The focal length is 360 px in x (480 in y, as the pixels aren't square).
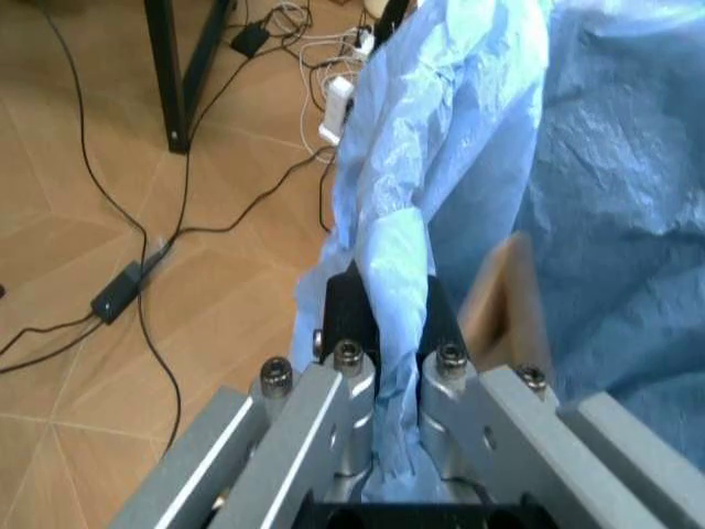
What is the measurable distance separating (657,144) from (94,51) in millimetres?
1614

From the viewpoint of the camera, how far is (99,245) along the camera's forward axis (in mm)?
937

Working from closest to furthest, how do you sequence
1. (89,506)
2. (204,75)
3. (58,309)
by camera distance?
(89,506)
(58,309)
(204,75)

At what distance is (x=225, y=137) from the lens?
1206 millimetres

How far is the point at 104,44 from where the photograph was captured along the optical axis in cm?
128.2

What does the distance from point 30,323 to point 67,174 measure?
1.192ft

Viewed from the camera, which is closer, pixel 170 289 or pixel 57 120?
pixel 170 289

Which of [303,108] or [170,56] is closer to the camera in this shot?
[170,56]

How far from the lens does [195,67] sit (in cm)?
123.7

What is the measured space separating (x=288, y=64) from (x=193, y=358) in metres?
1.001

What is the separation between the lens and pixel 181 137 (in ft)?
3.573

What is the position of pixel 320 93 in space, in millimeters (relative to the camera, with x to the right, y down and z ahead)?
(-128, -521, 1422)

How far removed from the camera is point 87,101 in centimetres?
114.6

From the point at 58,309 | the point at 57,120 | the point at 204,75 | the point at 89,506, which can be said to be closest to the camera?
the point at 89,506

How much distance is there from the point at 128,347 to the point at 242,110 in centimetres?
73.4

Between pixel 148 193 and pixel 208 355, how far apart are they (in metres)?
0.440

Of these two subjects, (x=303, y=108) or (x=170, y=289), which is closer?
(x=170, y=289)

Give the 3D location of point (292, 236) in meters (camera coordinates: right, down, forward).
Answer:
(-0.181, -0.071, 1.086)

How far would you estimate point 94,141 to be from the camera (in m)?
1.081

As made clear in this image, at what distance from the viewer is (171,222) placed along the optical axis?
1014 mm

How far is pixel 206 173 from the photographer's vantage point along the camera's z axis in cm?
112.1

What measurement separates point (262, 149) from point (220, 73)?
341 mm

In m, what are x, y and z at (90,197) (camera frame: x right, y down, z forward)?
(-0.735, -0.147, 0.994)
